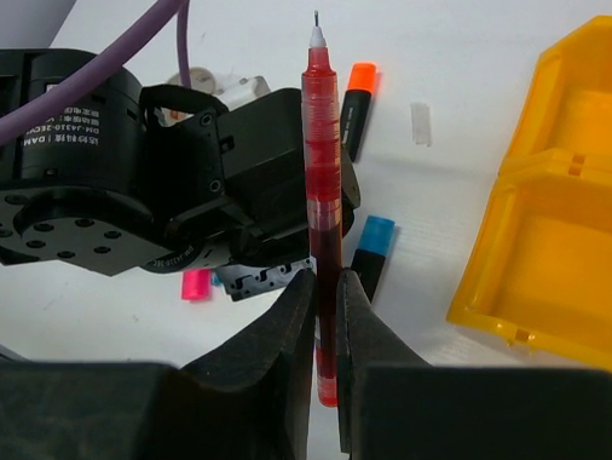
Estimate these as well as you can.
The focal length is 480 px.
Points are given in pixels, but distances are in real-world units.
Estimate the distance that separates point column 227, row 363 and point column 437, row 149.
The distance is about 15.0 inches.
Estimate the depth separation of point column 34, row 160 relative to point column 227, row 363.
3.6 inches, approximately.
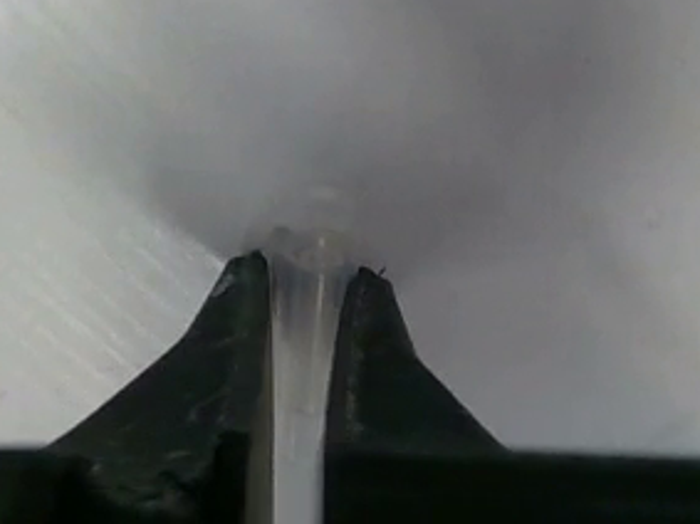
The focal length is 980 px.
Estimate the distance that separates point column 619, row 122 and point column 45, row 40.
The distance is about 3.2 inches.
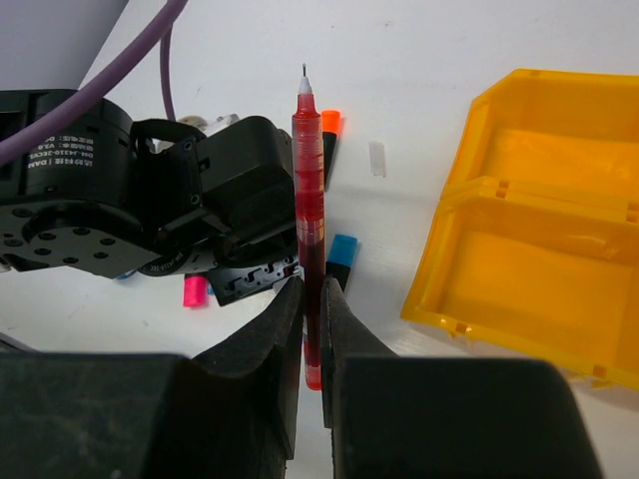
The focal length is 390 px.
Estimate the distance that separates point column 177, row 169 and point column 603, row 380.
The distance is about 11.6 inches.
